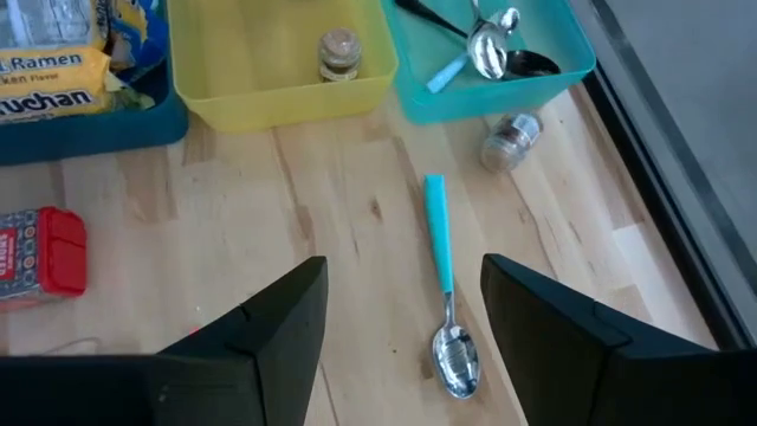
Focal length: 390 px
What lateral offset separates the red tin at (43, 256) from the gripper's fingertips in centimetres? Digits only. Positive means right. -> -24.7
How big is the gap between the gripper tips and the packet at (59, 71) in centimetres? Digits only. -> 28.5
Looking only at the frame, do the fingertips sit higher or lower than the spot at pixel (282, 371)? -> higher
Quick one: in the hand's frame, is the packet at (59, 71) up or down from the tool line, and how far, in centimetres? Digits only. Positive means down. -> -5.3
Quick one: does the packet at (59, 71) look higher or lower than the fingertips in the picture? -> higher
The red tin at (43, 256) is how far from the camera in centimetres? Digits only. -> 26.9
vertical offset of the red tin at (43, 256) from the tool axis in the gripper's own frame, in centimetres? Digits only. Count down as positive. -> 7.0
